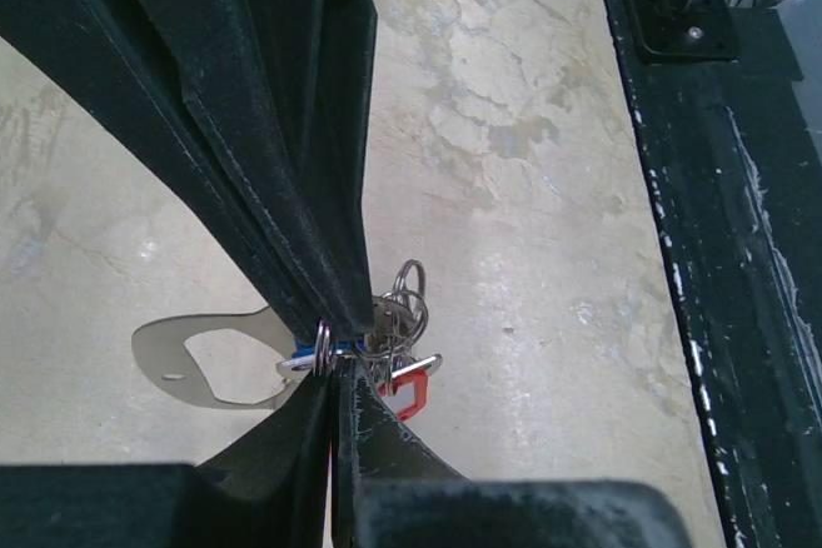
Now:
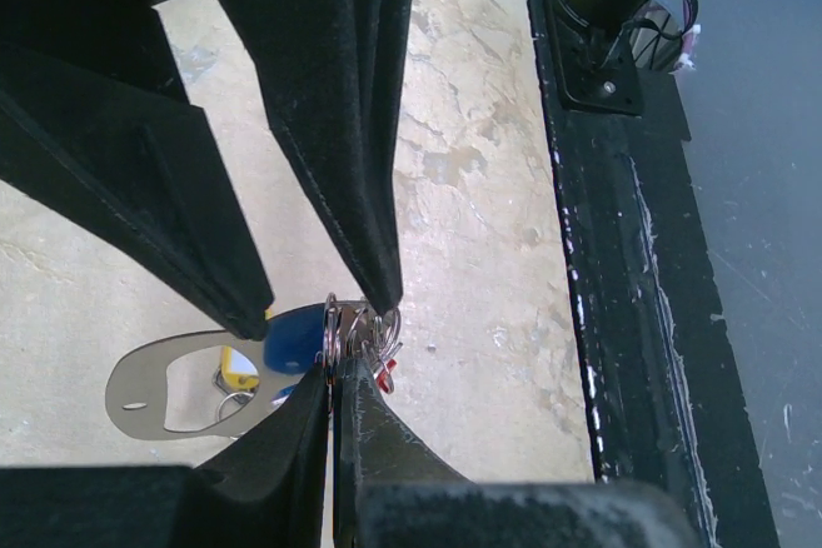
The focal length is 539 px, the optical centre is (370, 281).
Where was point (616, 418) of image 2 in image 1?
[730, 397]
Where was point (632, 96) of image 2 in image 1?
[724, 39]
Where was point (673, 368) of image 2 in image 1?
[799, 338]
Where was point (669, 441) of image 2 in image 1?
[801, 422]
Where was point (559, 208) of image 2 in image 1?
[645, 170]
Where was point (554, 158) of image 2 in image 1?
[636, 117]
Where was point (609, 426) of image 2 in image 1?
[722, 406]
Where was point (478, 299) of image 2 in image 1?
[558, 275]
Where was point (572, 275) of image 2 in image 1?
[665, 242]
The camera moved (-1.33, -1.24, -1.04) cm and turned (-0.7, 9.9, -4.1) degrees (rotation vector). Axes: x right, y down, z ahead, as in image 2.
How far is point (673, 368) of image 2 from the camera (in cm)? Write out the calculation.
Match in image 1: (799, 338)
Lens distortion: small
Corrected for the turn = (799, 338) rotated by (0.7, -9.9, 4.1) degrees = (660, 350)
Parallax in y = 350 - 368 = -18 px
Pixels from centre = 350 - 281 = 69 px
Depth = (focal length * move down - pixels from centre * move ahead) / parallax = (539 * (-1.24) - 69 * (-1.04)) / (-18) = (-668.36 - (-71.76)) / (-18) = -596.6 / (-18) = 33.1 cm
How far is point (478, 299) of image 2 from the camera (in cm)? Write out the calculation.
Match in image 1: (558, 275)
Lens distortion: small
Corrected for the turn = (558, 275) rotated by (0.7, -9.9, 4.1) degrees = (459, 278)
Parallax in y = 278 - 299 = -21 px
Pixels from centre = 278 - 281 = -3 px
Depth = (focal length * move down - pixels from centre * move ahead) / parallax = (539 * (-1.24) - (-3) * (-1.04)) / (-21) = (-668.36 - 3.12) / (-21) = -671.48 / (-21) = 32.0 cm
